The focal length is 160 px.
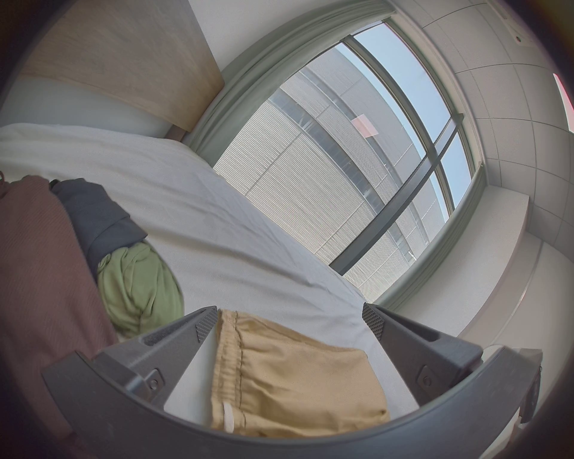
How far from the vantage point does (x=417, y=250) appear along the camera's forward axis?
148.8cm

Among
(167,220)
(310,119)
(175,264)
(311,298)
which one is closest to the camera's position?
(175,264)

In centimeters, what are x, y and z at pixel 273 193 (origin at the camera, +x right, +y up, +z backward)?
(-9.7, 27.5, -115.3)

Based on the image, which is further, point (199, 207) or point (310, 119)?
point (310, 119)

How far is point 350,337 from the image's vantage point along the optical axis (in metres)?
0.45

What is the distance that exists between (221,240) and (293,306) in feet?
0.83

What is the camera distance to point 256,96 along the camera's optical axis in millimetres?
751

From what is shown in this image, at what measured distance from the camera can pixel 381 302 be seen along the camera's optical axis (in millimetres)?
1467

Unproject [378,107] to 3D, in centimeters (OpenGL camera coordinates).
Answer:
(80.8, 107.2, -100.7)

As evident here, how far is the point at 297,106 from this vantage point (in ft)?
3.14

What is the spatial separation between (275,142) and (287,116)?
8.73 inches

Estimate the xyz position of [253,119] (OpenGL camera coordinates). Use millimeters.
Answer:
(-235, 773, -939)

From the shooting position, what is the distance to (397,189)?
1308 mm

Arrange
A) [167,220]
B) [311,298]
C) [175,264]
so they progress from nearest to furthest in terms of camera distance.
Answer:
[175,264], [167,220], [311,298]

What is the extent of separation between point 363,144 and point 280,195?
0.82 meters

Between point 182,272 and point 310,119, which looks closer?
point 182,272

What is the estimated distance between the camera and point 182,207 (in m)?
0.34

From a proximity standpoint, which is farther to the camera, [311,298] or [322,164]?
[322,164]

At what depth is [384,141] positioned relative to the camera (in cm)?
112.6

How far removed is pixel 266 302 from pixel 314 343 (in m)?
0.14

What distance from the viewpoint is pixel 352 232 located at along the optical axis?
4.533ft

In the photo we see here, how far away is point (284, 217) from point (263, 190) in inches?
10.67

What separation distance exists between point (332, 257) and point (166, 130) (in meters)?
1.61
